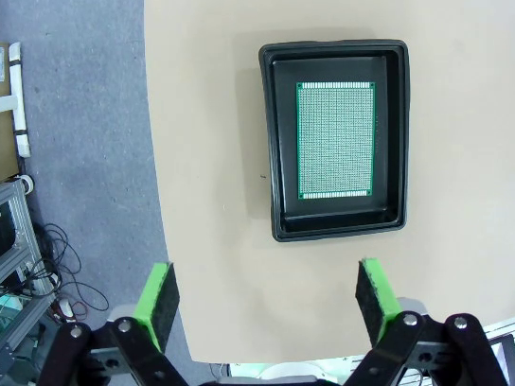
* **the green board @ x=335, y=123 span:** 11.8 centimeters
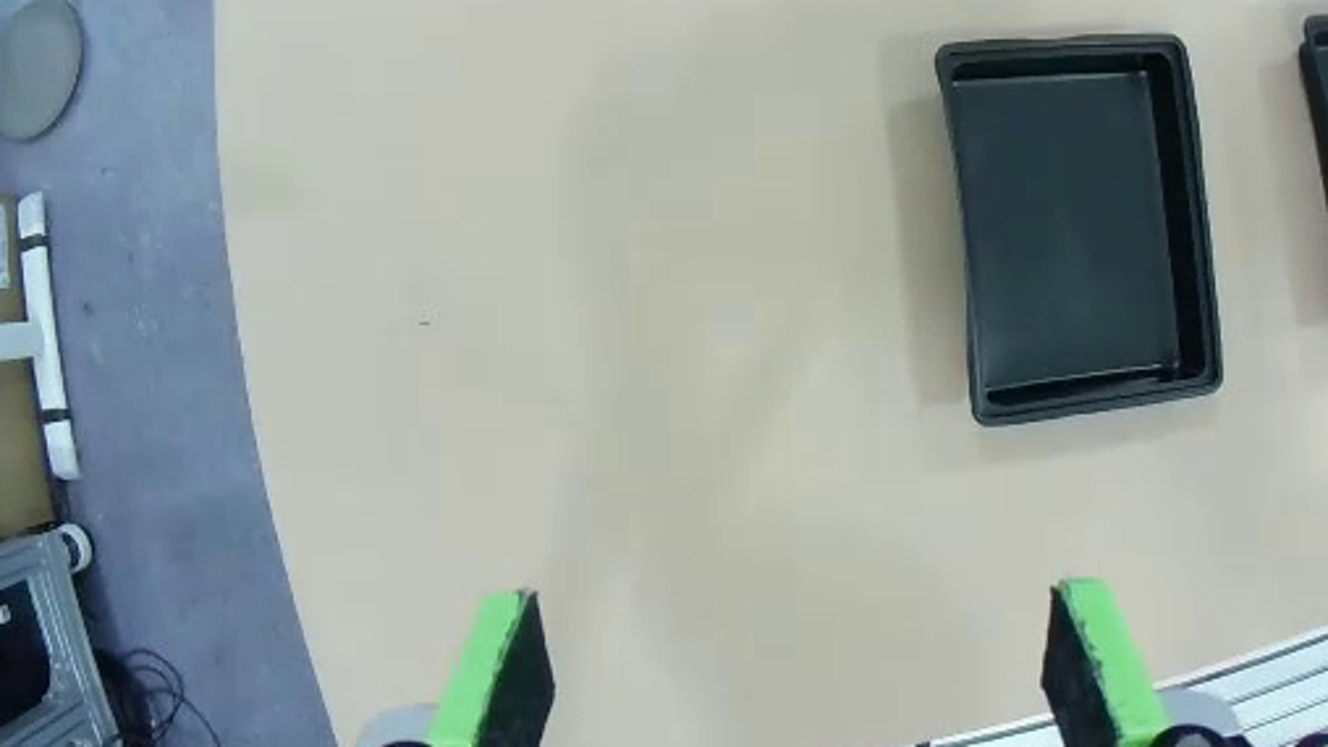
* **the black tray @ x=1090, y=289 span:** 18.7 centimeters
